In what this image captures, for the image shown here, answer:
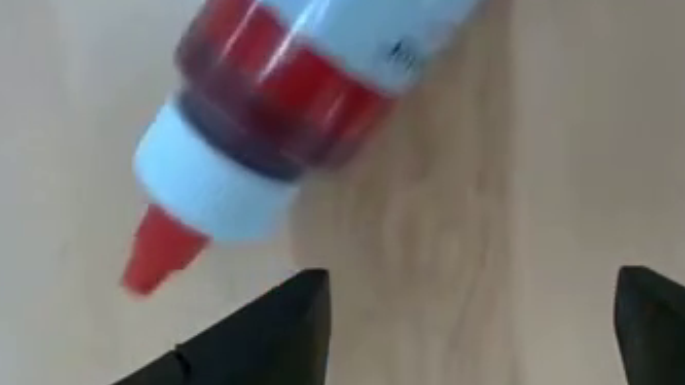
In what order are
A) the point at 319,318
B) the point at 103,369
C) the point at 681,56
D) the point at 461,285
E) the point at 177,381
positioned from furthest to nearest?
the point at 103,369
the point at 461,285
the point at 681,56
the point at 319,318
the point at 177,381

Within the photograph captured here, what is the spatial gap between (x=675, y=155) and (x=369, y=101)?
0.065m

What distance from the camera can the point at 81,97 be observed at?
141 millimetres

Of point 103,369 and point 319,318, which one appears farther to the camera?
point 103,369

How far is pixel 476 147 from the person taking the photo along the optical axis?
0.431 ft

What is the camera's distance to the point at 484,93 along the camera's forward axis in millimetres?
128

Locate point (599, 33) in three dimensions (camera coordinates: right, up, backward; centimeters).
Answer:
(4.8, 3.0, -12.0)

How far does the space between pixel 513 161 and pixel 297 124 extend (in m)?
0.049

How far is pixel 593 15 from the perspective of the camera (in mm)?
120

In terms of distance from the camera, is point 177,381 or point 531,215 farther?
point 531,215

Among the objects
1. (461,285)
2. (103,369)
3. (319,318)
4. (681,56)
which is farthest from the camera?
(103,369)

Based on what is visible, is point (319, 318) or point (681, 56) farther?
point (681, 56)

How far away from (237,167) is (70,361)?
0.084 metres

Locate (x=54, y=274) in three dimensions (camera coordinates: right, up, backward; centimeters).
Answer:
(-6.4, -1.8, -15.6)

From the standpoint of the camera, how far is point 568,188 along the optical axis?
0.430 feet

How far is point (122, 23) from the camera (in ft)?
0.443

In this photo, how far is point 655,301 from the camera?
0.283 ft

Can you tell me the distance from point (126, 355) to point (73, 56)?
69 mm

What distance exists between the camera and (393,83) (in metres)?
0.104

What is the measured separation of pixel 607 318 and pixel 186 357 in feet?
0.321

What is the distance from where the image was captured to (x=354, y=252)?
0.469ft

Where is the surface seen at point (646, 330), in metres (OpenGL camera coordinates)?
(0.043, -0.019, -0.089)

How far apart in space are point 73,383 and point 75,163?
55mm
